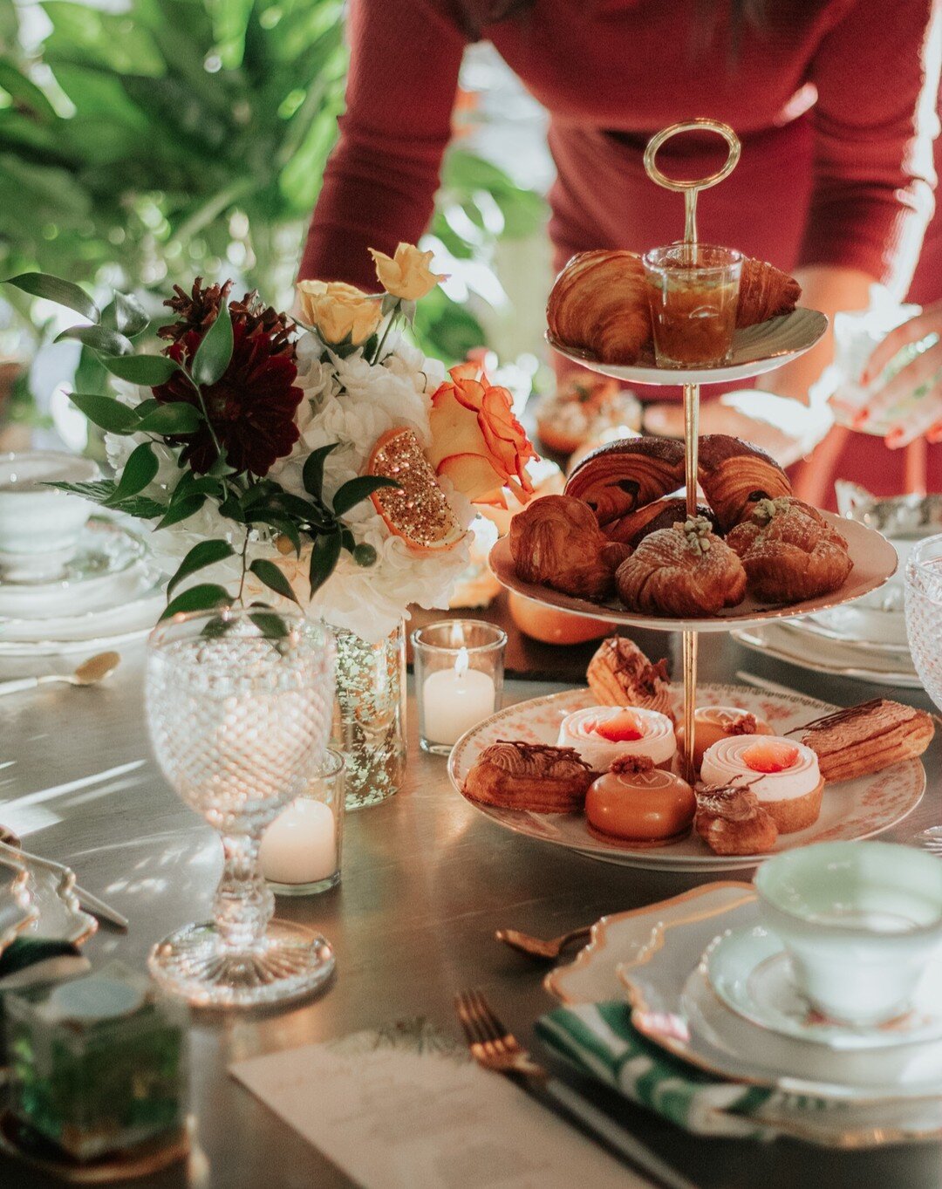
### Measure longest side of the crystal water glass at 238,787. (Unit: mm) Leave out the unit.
193

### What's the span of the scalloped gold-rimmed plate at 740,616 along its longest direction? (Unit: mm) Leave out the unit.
212

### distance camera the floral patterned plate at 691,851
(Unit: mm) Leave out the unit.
1164

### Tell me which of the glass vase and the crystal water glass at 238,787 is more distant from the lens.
glass vase

